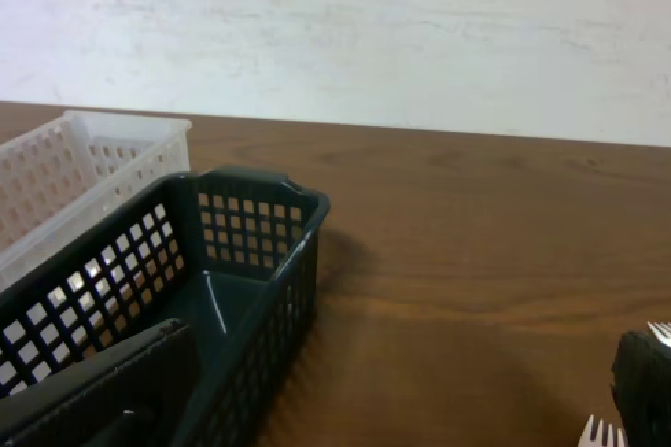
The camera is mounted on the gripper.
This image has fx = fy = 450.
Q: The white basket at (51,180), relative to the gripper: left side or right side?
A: left
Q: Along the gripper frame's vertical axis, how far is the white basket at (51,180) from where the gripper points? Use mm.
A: down by 74
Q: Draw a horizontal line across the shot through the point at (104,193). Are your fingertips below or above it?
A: below
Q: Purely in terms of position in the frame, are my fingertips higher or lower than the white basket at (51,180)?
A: lower
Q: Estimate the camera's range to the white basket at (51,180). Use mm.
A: 383
